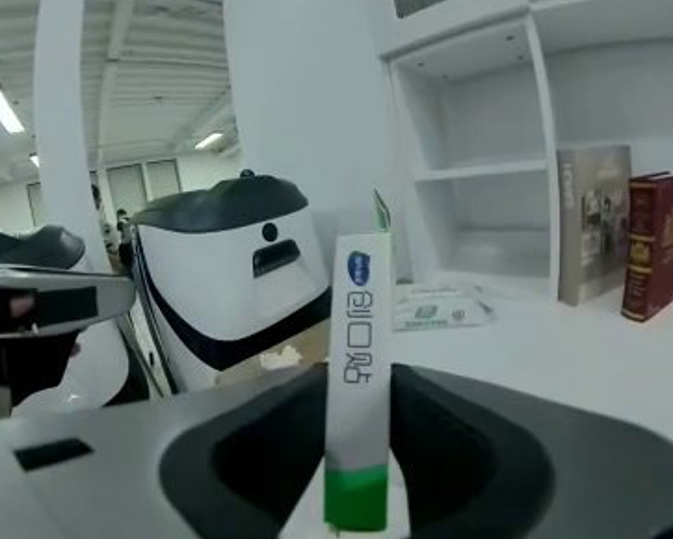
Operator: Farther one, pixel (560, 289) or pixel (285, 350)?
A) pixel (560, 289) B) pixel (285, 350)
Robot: B
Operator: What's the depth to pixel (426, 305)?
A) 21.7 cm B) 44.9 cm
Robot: B
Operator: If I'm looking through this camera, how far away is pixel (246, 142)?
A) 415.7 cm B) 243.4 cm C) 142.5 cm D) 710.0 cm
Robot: C
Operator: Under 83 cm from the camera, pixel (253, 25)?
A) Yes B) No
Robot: B
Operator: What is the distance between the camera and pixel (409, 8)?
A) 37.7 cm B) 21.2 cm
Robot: A
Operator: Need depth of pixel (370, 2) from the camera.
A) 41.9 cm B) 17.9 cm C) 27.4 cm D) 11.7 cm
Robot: A
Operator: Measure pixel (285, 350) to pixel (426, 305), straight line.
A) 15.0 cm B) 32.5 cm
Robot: B
